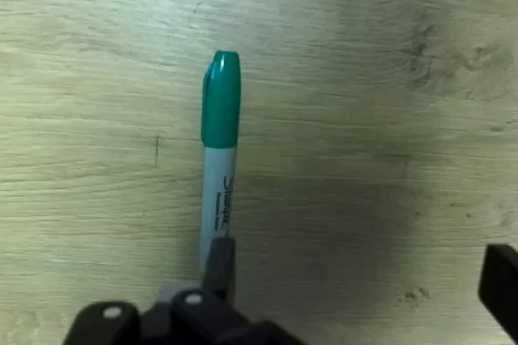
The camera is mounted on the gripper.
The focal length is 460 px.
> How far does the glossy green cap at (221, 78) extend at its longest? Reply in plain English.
The true length of the glossy green cap at (221, 78), not its pixel size, is 5.2 cm.
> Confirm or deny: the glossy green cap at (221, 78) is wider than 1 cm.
yes
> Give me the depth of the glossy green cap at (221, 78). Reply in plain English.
The camera sees the glossy green cap at (221, 78) at a depth of 24.4 cm.
